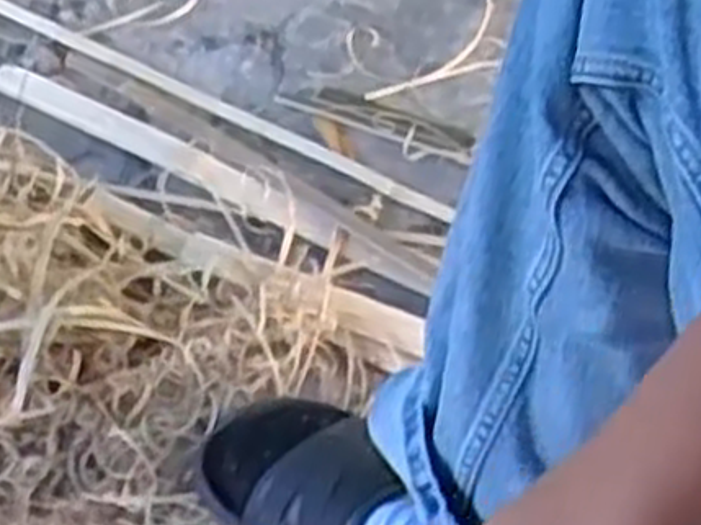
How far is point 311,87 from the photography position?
1096 mm

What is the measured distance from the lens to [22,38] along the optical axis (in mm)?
1164

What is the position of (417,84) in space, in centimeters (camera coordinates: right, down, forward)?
(5.9, -15.8, 108.5)

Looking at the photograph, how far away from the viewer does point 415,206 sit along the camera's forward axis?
99.7 centimetres

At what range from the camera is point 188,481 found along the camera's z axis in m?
0.84

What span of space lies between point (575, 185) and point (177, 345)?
41.3cm

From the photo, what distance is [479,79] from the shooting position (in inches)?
41.97

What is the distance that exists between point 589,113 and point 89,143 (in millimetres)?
623

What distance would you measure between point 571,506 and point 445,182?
648mm

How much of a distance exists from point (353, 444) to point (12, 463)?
0.24 m

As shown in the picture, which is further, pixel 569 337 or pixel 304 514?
pixel 304 514

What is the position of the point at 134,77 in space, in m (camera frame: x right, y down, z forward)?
(-0.194, -0.166, 1.101)

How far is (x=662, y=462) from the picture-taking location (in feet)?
1.21

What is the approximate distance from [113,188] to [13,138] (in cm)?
9.4

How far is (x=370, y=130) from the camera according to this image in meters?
1.05

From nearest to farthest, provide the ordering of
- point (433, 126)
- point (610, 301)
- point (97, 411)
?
1. point (610, 301)
2. point (97, 411)
3. point (433, 126)

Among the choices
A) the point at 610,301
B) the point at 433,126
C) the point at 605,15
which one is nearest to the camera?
the point at 605,15

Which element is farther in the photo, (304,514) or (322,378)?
(322,378)

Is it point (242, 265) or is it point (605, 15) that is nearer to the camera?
point (605, 15)

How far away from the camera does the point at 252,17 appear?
3.837 ft

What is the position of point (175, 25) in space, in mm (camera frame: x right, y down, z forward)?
(-168, -227, 1172)

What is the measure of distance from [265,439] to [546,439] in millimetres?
248

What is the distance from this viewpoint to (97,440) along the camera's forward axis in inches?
34.08
